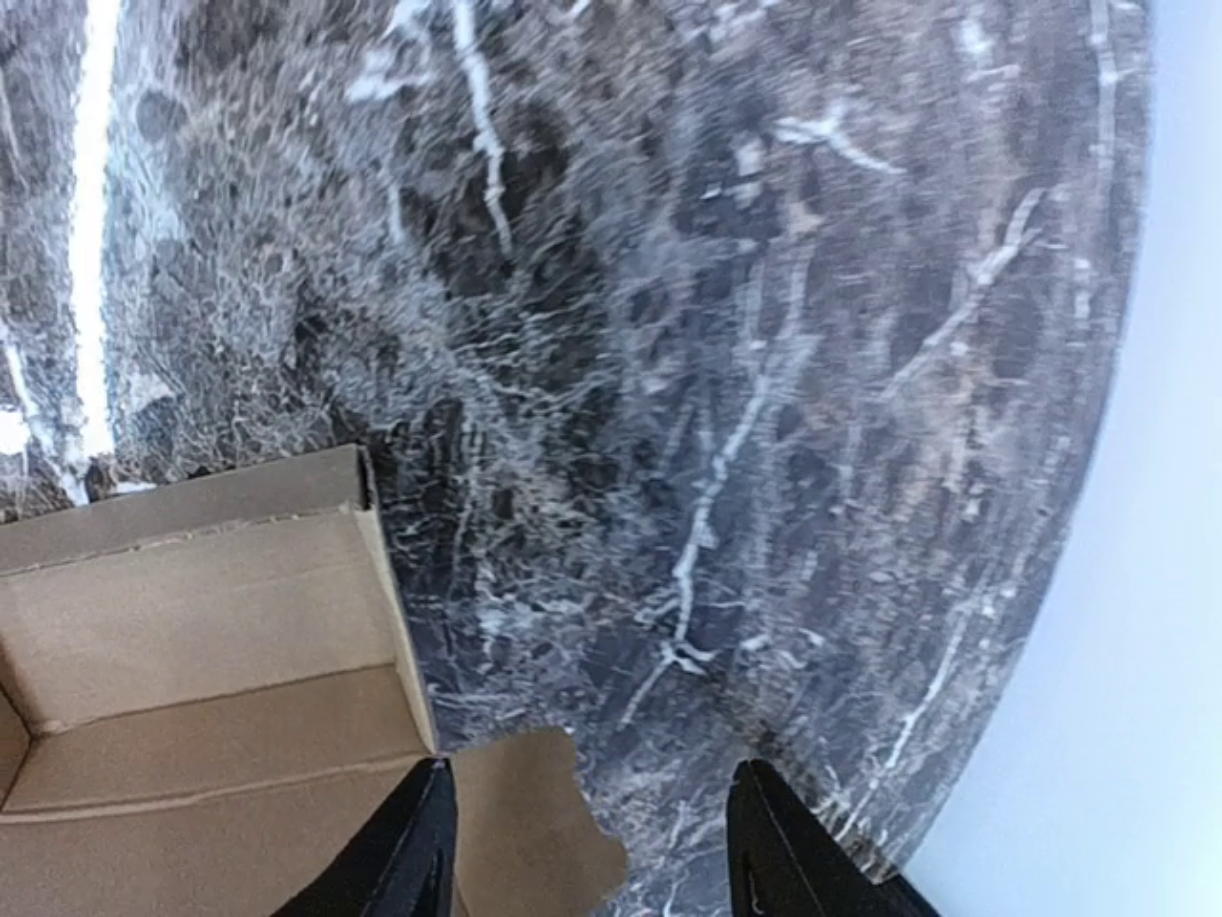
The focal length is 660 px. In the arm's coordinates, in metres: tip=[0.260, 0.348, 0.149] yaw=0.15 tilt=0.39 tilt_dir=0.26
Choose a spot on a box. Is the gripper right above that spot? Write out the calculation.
Box: pixel (214, 702)
Where the gripper would land: (433, 459)
Offset right in the picture ≈ -0.100 m
Offset up in the picture ≈ -0.081 m
Picture right, in the arm's axes = (cos(yaw), sin(yaw)) = (cos(0.15), sin(0.15)) = (0.989, 0.149)
Picture up, in the arm's axes = (-sin(yaw), cos(yaw)) = (-0.149, 0.989)
Move = offset right × picture right + offset up × picture up = -0.100 × (0.989, 0.149) + (-0.081) × (-0.149, 0.989) = (-0.087, -0.095) m
New position = tip + move = (0.260, 0.348) + (-0.087, -0.095) = (0.173, 0.253) m
Length of the move = √((-0.087)² + (-0.095)²) = 0.129 m
Lined up (within 0.02 m)? 0.129 ≥ 0.02, so no
